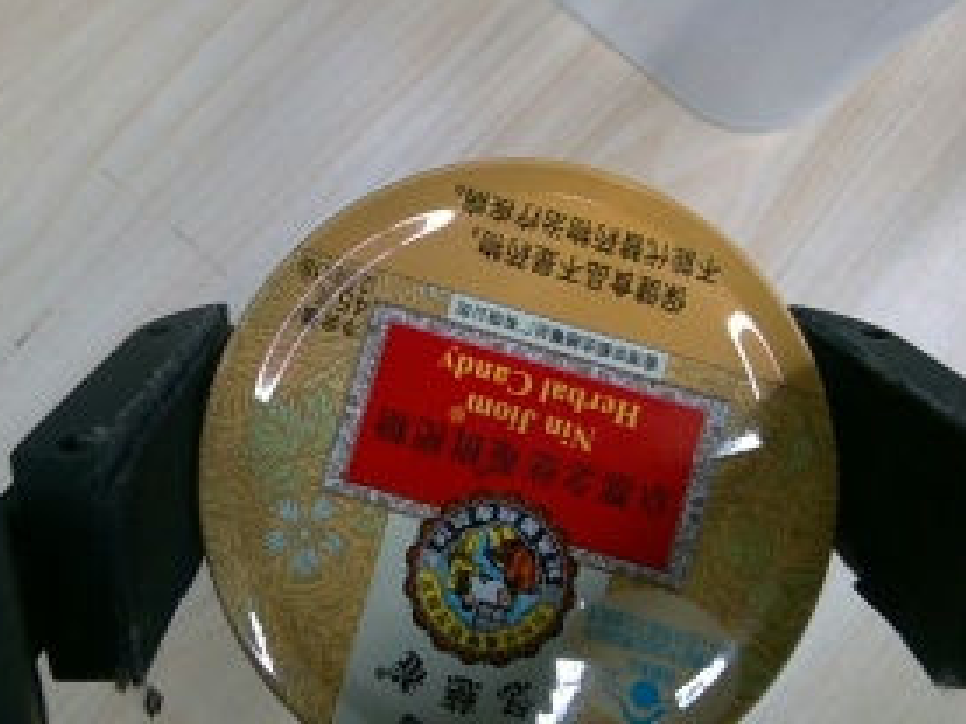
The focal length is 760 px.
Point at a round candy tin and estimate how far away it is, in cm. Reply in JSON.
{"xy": [516, 463], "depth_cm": 7.9}
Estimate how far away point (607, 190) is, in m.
0.08
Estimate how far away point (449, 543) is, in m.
0.08
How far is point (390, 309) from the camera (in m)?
0.08
